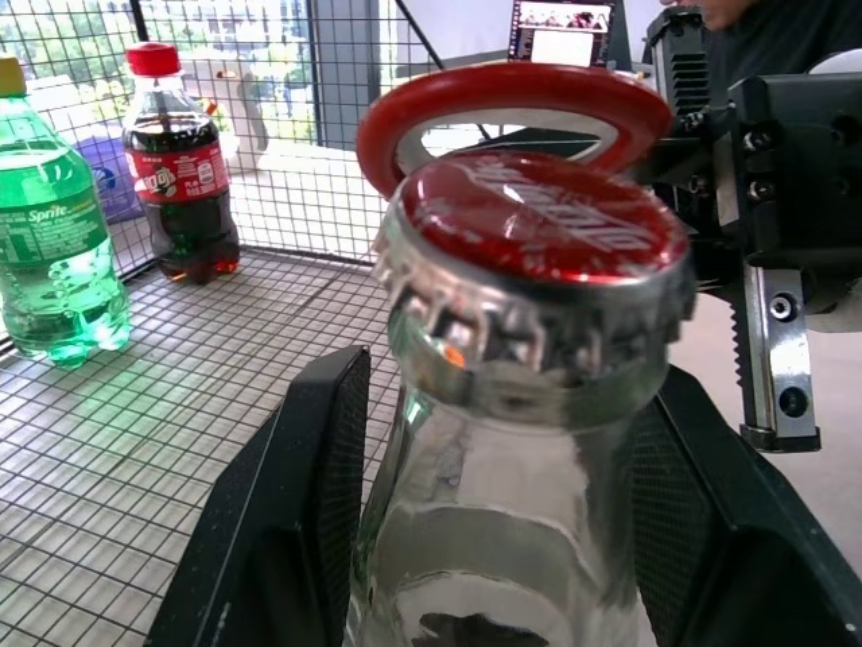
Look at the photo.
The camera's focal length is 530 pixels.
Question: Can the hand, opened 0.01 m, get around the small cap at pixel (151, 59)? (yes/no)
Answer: no

